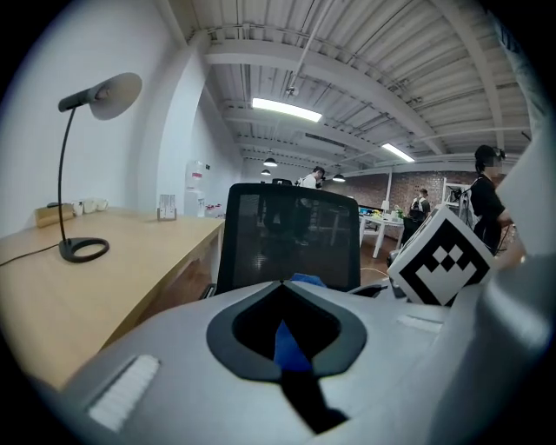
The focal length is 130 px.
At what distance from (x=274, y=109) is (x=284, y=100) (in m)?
0.807

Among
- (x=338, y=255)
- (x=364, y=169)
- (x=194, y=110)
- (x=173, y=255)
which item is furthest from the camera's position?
(x=364, y=169)

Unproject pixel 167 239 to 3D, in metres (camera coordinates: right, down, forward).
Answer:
(-0.386, 0.071, 0.374)

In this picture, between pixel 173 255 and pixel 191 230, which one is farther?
pixel 191 230

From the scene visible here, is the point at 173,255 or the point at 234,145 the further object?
the point at 234,145

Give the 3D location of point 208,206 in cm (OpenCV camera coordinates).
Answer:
(-144.9, -26.9, 255.1)

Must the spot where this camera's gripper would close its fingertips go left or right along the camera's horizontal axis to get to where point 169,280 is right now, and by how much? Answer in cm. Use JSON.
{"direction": "left", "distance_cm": 25.6}

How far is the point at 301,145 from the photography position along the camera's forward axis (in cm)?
422.1

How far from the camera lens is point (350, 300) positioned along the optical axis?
69 millimetres

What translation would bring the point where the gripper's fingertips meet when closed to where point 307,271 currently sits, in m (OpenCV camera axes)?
(0.089, 0.124, 0.309)

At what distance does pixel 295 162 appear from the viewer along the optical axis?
15.676ft

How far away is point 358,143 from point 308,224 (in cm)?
435.1

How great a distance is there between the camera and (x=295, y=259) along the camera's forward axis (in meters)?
0.421

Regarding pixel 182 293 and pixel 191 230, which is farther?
pixel 182 293

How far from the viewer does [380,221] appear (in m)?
2.163

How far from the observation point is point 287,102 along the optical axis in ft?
7.457

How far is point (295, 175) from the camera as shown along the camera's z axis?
4.768 metres

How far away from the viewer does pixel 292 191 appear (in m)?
0.468

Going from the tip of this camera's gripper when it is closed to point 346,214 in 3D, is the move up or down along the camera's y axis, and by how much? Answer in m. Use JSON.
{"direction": "up", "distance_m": 0.072}

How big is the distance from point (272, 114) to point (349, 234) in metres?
3.569

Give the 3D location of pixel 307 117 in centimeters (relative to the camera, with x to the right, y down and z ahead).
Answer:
(51.7, -182.1, 197.7)

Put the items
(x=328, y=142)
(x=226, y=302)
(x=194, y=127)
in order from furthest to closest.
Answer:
(x=328, y=142)
(x=194, y=127)
(x=226, y=302)

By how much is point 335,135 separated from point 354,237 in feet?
12.710

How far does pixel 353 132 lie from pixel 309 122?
4.300ft

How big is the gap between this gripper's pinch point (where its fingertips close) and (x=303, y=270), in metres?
0.340

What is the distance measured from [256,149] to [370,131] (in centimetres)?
383.8

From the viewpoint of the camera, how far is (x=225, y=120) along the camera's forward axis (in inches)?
110.01
